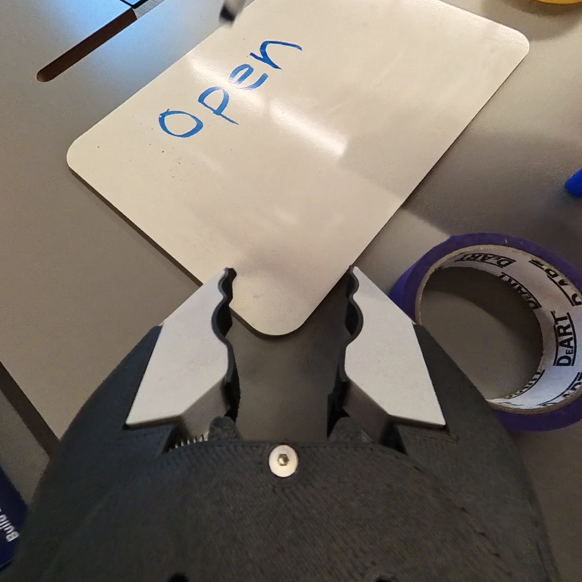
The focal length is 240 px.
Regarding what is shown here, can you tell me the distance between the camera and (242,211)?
0.553 feet

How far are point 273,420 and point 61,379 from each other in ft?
0.419

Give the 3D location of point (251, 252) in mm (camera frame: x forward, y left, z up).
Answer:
(160, 26, 25)

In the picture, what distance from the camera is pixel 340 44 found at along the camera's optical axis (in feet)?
0.690

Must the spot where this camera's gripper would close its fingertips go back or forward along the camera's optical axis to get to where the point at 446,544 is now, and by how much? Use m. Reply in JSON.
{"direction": "back", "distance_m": 0.113}

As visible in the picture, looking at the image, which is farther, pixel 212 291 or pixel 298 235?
pixel 298 235

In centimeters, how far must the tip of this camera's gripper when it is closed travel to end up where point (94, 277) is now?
13.0

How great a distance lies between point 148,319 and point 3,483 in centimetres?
15.0

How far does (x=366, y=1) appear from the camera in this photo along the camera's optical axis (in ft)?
0.737

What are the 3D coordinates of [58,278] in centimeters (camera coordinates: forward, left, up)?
(16.2, 15.4, 0.8)

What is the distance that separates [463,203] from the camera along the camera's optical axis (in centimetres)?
16.4

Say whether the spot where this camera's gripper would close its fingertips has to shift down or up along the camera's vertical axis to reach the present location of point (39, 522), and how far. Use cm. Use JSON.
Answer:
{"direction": "down", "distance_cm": 5.8}

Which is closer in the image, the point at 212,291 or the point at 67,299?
the point at 212,291

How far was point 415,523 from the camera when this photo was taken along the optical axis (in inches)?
1.66

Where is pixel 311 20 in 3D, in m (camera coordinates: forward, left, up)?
(0.221, -0.019, 0.245)

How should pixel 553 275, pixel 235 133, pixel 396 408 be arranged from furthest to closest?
pixel 235 133, pixel 553 275, pixel 396 408

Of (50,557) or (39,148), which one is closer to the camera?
(50,557)

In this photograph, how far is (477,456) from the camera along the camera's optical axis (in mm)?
54

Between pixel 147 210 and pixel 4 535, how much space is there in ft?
0.685

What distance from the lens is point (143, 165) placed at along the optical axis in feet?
0.604

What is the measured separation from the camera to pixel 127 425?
6.0 centimetres

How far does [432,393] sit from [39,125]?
12.88 inches

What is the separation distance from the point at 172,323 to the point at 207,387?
3.5 cm

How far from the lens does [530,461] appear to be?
121 mm

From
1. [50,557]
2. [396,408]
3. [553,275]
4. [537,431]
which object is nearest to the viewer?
[50,557]

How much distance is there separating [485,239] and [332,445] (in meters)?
0.136

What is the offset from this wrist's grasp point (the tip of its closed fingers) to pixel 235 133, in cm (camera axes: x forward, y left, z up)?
(3.6, 4.2, 10.7)
